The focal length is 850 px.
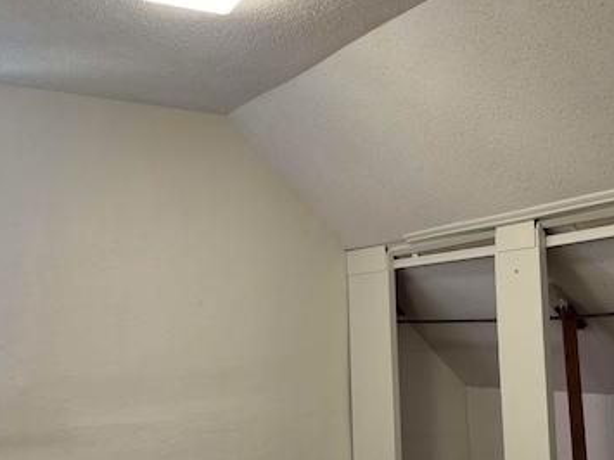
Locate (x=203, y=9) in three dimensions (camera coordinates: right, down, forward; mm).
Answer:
(-396, -842, 3292)

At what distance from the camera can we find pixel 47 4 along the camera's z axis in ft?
11.0

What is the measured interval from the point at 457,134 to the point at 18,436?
2.58 metres

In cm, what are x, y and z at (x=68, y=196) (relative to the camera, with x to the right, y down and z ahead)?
(-124, -17, 446)

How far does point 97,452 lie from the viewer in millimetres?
4350

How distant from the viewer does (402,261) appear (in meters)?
4.82

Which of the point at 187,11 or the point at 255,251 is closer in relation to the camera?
the point at 187,11

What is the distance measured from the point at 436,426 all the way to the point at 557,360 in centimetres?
102

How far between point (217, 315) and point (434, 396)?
5.13ft

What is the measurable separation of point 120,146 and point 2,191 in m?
0.67

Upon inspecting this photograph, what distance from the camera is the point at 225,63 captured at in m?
4.06

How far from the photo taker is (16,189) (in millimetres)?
4329

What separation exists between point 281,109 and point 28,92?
130 centimetres

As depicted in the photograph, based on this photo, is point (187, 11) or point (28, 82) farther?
point (28, 82)

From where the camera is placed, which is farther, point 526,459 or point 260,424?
point 260,424

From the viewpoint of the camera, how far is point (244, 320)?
4.86m

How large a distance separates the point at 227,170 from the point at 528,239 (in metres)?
1.85

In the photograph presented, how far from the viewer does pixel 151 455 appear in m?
4.48

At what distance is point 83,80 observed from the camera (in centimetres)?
432

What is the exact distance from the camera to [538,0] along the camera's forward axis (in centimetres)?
303

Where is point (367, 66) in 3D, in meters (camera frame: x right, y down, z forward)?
(0.27, -0.74, 3.86)
